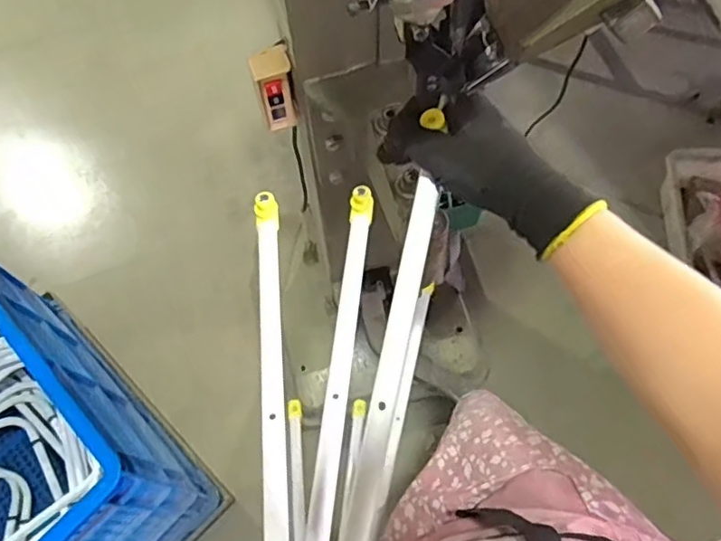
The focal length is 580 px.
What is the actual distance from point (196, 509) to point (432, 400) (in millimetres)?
547

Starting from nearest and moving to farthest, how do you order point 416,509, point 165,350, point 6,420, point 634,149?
point 416,509 < point 6,420 < point 165,350 < point 634,149

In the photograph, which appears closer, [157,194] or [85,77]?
[157,194]

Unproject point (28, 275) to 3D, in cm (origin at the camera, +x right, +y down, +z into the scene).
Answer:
(-93.5, 1.4, 159.5)

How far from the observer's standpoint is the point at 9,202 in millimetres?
1748

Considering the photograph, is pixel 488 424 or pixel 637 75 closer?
pixel 488 424

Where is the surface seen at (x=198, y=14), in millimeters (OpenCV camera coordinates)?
(-570, -897, 2017)

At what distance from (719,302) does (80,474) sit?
3.640 feet

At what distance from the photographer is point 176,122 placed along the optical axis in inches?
71.31

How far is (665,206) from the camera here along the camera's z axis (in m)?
1.666

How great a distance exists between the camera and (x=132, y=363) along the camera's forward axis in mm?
1497

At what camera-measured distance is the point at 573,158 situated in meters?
1.728

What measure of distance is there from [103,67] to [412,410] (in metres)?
1.591

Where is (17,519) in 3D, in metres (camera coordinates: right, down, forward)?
(-0.725, 0.527, 1.196)

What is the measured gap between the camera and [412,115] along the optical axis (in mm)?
410

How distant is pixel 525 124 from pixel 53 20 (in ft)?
5.612

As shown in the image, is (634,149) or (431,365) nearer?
(431,365)

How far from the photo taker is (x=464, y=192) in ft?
1.308

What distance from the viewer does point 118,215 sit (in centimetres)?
166.5

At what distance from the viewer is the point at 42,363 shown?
78.4 centimetres

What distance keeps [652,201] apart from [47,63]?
6.692 feet

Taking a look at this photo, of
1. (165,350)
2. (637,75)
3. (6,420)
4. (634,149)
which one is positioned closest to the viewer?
(6,420)

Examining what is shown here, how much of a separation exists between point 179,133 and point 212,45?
1.139 ft
